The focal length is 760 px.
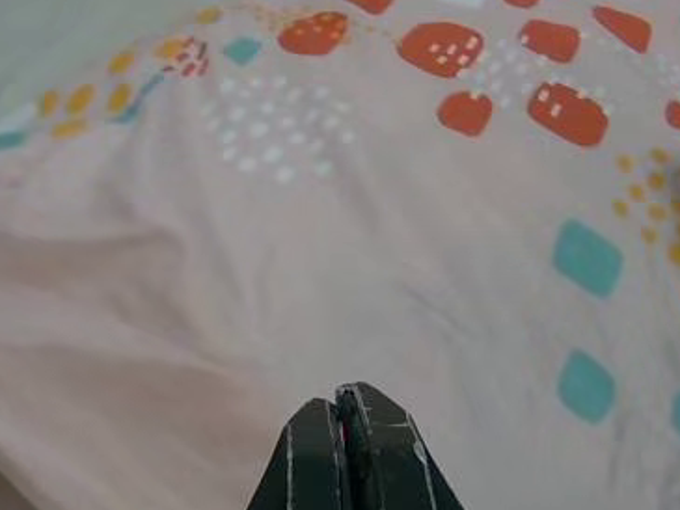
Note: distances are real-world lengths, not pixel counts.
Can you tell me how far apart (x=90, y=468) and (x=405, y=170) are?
0.493 feet

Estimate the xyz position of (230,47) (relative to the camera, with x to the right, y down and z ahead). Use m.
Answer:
(-0.048, -0.091, 0.330)

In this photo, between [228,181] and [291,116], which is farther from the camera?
[291,116]

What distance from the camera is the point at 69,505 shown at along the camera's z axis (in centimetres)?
21.3

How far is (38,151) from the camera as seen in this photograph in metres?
0.29

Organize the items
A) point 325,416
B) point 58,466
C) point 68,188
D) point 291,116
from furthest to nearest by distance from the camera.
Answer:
1. point 291,116
2. point 68,188
3. point 58,466
4. point 325,416

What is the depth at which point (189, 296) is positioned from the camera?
23.8 centimetres

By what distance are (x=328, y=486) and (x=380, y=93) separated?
0.24 meters

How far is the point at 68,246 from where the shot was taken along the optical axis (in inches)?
9.85

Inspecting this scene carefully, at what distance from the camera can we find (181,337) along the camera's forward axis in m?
0.23

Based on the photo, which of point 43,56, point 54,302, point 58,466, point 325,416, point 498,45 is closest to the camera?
point 325,416

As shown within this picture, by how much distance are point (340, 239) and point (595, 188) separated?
104 millimetres

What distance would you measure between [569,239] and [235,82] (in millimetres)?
146

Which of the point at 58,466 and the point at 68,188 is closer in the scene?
the point at 58,466

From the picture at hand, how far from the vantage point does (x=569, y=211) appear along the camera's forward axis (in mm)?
281

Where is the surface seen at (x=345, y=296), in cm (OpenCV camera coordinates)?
(0.2, 1.4, 24.4)

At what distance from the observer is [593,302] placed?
0.26 meters

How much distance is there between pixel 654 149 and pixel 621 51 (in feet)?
0.21

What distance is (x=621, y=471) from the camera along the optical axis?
22.9 centimetres

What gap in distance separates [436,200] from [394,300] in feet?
0.16

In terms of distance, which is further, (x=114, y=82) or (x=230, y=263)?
(x=114, y=82)

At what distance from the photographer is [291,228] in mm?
259

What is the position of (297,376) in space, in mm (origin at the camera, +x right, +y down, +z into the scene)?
(-13, 37, 226)
